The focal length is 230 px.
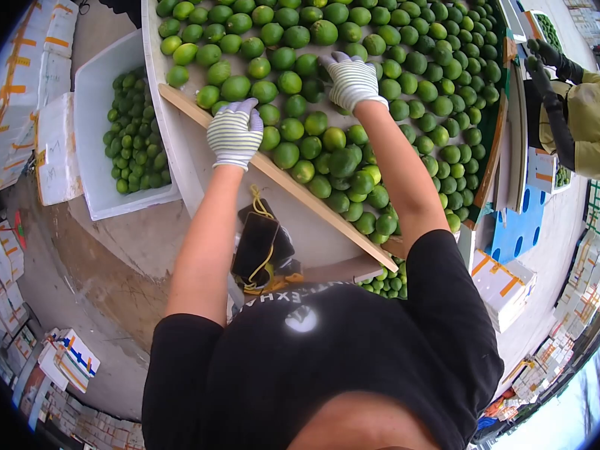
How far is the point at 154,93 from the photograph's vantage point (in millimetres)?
325

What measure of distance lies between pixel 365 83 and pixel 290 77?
5.95 inches

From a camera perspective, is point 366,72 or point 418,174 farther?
point 366,72

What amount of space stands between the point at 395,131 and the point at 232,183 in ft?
0.889

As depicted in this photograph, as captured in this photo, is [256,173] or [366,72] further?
[256,173]

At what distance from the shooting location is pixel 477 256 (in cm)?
144.0

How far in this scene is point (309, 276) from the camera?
2.558ft

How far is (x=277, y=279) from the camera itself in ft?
2.029

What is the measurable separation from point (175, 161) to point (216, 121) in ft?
0.409

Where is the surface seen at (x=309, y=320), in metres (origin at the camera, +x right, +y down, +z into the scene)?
(0.009, 0.101, 0.228)

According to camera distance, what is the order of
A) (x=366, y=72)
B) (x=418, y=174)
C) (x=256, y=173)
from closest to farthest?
1. (x=418, y=174)
2. (x=366, y=72)
3. (x=256, y=173)

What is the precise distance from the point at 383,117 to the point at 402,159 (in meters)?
0.077

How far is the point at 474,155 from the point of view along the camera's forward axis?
49.2 centimetres

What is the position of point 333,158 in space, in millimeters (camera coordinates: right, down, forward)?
(67, -136, 452)

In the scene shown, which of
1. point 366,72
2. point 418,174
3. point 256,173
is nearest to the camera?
point 418,174

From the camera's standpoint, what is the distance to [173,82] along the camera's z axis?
36.0cm

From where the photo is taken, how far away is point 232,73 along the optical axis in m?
0.391

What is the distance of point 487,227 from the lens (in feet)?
4.591

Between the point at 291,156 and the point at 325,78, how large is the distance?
7.25 inches

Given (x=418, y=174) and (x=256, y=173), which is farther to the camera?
(x=256, y=173)

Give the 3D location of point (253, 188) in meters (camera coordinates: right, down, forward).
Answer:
(-0.105, -0.081, 0.504)

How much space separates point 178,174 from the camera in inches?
16.15

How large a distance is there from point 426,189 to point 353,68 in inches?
9.53
